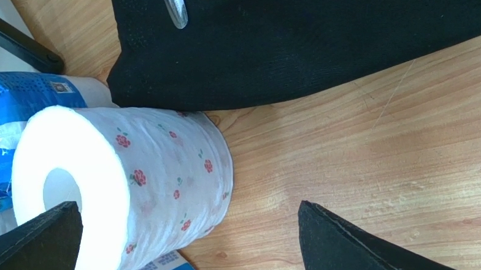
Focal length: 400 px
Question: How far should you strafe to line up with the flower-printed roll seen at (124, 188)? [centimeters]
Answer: Left: 3.3 cm

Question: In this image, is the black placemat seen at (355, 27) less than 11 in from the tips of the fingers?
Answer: Yes

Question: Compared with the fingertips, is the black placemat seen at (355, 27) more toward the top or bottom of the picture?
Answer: Top

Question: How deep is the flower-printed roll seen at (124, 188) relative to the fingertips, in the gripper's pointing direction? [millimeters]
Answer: Around 38 mm

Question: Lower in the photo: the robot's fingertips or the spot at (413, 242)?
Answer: The spot at (413, 242)

